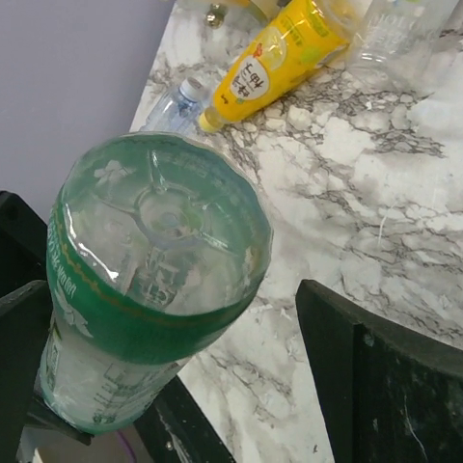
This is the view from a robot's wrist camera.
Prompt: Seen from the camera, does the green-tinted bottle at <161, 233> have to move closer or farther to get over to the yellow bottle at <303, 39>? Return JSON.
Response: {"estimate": "farther"}

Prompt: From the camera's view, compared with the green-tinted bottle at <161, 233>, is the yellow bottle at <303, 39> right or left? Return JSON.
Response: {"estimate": "right"}

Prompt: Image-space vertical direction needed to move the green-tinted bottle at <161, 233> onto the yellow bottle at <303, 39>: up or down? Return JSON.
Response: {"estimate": "up"}

